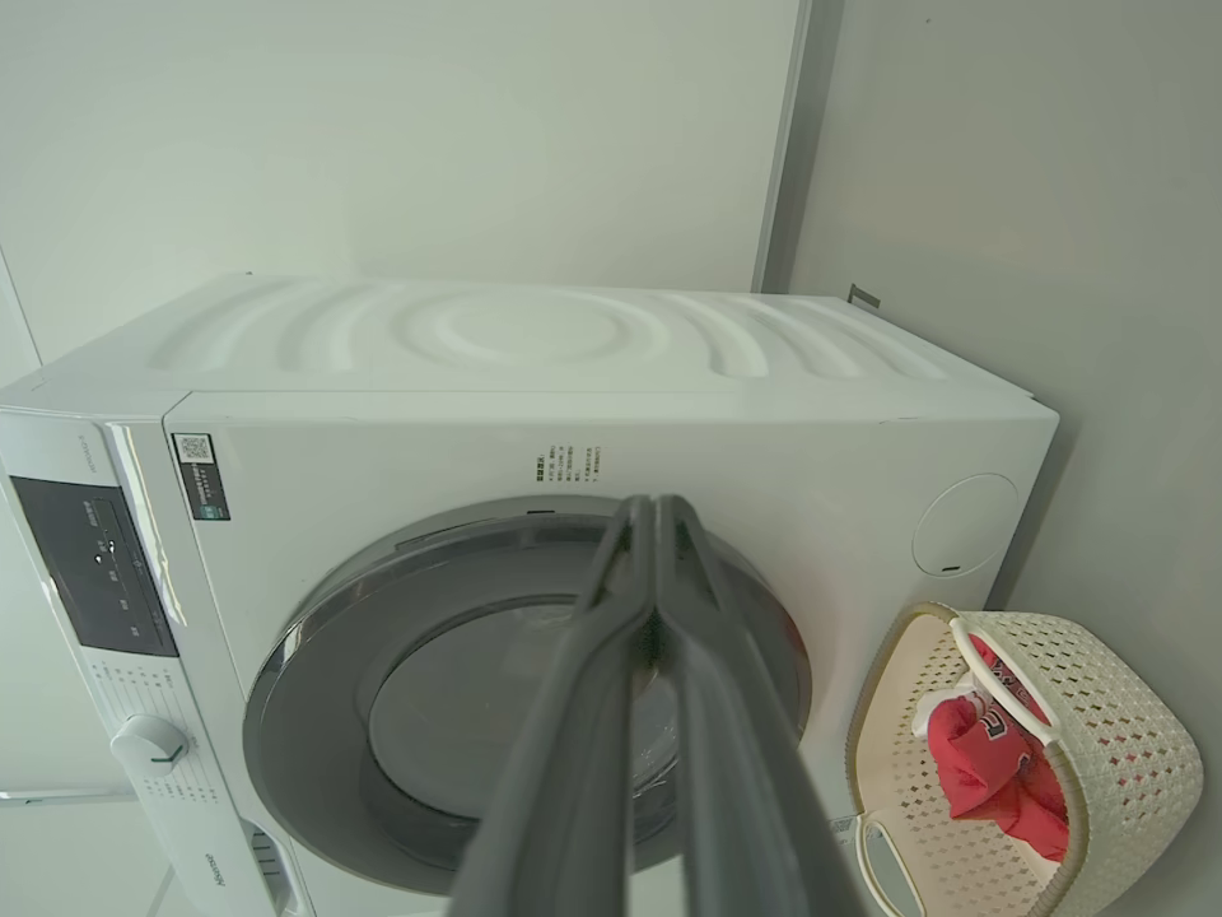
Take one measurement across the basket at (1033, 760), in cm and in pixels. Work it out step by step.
True size ≈ 28.0 cm
Edge pixels: (848, 760), (1199, 760)
Size in pixels = 1199 - 848 = 351 px
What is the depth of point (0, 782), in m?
1.230
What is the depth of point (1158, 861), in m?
0.421
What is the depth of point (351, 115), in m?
0.797
